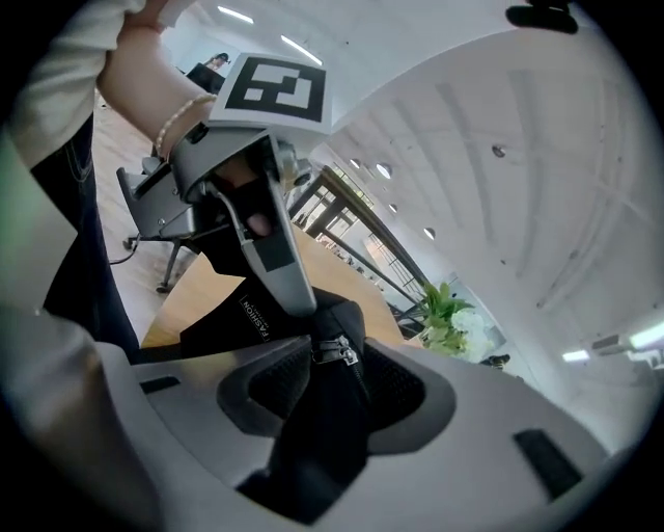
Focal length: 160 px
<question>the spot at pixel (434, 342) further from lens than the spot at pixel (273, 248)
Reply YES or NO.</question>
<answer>YES.</answer>
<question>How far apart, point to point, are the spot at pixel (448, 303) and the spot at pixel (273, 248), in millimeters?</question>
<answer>About 396 millimeters.</answer>
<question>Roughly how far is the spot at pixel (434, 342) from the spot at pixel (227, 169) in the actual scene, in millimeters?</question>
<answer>About 471 millimeters.</answer>
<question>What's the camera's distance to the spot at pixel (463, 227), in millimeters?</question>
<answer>About 4548 millimeters.</answer>
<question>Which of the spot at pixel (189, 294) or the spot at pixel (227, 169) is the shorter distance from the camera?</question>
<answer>The spot at pixel (227, 169).</answer>
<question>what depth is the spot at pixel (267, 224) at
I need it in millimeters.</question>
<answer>About 100 millimeters.</answer>
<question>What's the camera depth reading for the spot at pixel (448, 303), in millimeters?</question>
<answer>About 317 millimeters.</answer>
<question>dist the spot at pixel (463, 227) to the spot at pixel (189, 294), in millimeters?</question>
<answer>About 6597 millimeters.</answer>
